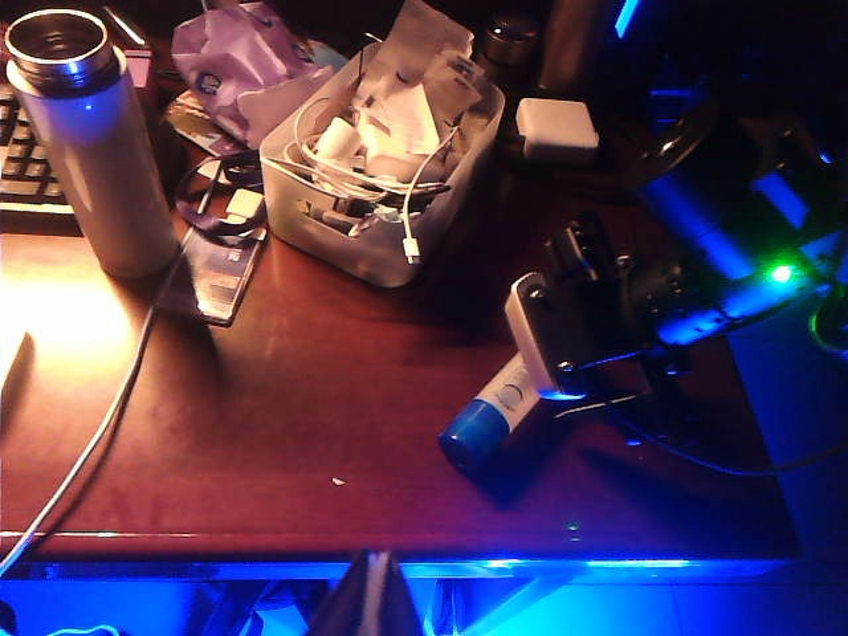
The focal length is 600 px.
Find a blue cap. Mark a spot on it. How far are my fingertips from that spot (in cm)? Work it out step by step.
Where the fingertips would meet: at (376, 560), depth ≈ 9.5 cm
Blue cap: at (478, 429), depth ≈ 43.3 cm
Ahead = object depth - fingertip depth = 43.3 - 9.5 = 33.8 cm
Right of the fingertips ≈ 4.1 cm
Down from the fingertips ≈ 4.2 cm
Straight-line distance = √(ahead² + right² + down²) = √(33.8² + 4.1² + 4.2²) = 34.3 cm
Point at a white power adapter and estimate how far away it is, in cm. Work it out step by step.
Pixel: (554, 126)
Edges: (519, 129), (597, 133)
Size in the image = √((597 - 519)² + (133 - 129)²) = 78 px
Actual size ≈ 8.7 cm
Depth = focal length · actual size / size in the image = 600 · 8.7 / 78 = 66.9 cm
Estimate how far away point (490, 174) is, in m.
0.64
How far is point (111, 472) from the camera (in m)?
0.41
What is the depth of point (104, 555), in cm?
38.9
